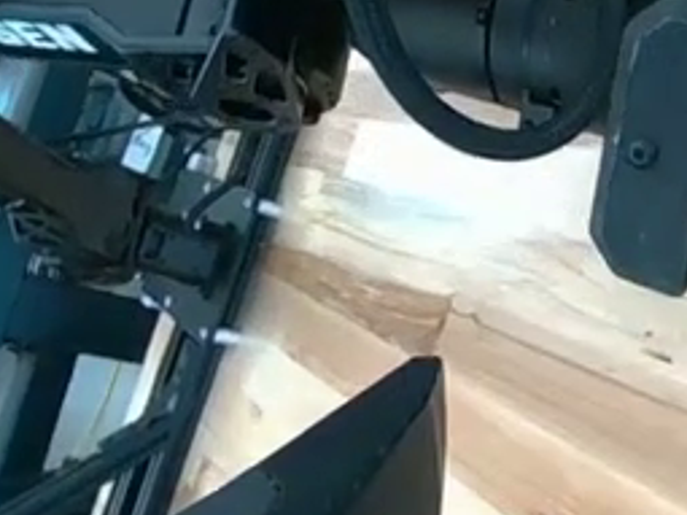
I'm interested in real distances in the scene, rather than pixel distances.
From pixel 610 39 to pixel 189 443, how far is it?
24.31 inches

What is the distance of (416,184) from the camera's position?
550 millimetres

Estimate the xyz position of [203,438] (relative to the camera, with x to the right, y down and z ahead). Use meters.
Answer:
(-0.106, 0.143, 0.732)

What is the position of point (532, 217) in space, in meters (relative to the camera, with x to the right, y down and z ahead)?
(0.097, -0.021, 0.439)

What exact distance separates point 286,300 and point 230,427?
10.8cm

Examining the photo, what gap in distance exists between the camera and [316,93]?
26.8cm

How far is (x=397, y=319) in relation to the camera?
525mm

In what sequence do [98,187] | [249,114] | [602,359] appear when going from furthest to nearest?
[98,187], [602,359], [249,114]

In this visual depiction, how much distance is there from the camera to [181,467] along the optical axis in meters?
0.751

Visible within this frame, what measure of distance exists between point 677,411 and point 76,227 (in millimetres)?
484

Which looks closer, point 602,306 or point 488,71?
point 488,71

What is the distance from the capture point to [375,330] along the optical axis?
0.544m

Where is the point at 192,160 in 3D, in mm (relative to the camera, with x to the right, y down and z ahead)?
(-134, -90, 857)

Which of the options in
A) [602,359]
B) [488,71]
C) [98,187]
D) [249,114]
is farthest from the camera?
[98,187]

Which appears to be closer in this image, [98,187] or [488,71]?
[488,71]

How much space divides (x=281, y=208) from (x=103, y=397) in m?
0.536

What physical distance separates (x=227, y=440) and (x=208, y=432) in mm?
40

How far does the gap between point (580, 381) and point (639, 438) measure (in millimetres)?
45

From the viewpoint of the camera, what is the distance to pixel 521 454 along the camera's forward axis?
0.399 m

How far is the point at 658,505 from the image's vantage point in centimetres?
32.1

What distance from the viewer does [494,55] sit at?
0.715 feet

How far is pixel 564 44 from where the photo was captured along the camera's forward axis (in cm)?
20.6

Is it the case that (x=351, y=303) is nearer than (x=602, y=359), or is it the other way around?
(x=602, y=359)
